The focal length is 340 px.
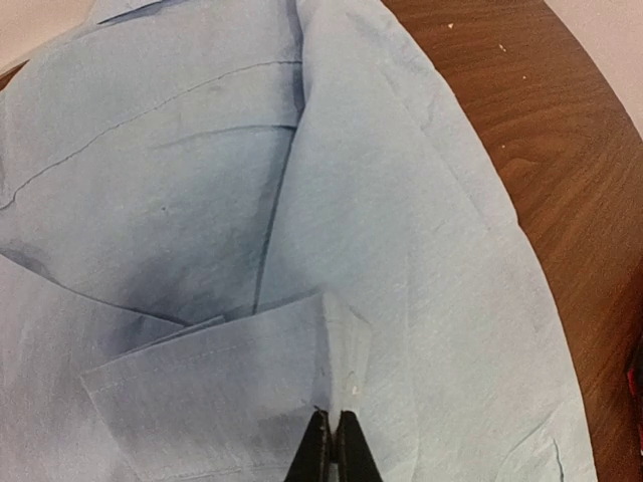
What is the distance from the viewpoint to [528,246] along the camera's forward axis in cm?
19.0

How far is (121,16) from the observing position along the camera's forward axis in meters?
0.153

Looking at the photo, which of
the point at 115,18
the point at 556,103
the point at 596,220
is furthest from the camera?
the point at 556,103

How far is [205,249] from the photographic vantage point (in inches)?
5.30

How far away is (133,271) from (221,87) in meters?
0.095

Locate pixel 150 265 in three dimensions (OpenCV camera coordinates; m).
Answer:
(-0.075, 0.006, 0.127)

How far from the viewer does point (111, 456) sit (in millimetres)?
108

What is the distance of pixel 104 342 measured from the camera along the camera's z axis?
0.117 metres

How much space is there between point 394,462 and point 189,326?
10.9cm

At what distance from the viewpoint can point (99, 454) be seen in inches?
4.25

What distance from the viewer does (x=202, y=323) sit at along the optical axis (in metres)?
0.130

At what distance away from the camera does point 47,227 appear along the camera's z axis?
122 millimetres

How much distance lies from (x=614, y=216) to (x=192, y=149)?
344 millimetres

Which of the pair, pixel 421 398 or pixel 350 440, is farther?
pixel 421 398

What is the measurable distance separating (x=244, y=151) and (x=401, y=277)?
89 millimetres

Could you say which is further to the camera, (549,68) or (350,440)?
(549,68)

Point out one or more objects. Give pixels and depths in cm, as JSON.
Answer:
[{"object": "light blue shirt", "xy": [402, 250], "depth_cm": 15.2}]

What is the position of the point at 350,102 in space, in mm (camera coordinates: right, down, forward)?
(9, -68, 145)
